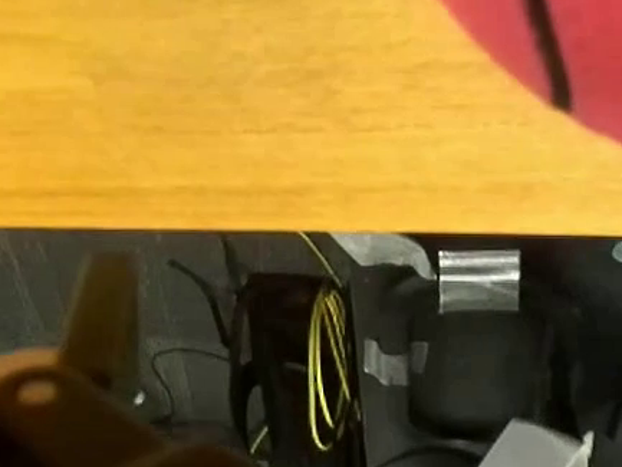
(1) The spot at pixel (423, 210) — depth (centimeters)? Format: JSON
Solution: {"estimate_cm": 31.4}
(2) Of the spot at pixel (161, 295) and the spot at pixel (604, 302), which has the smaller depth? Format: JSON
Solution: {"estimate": "spot at pixel (604, 302)"}
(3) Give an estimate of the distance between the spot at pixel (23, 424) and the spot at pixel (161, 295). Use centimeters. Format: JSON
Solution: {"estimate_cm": 192.7}
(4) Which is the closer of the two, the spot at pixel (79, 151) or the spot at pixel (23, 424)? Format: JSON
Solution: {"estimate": "spot at pixel (23, 424)"}
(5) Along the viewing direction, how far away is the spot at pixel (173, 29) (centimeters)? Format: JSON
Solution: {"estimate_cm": 25.8}
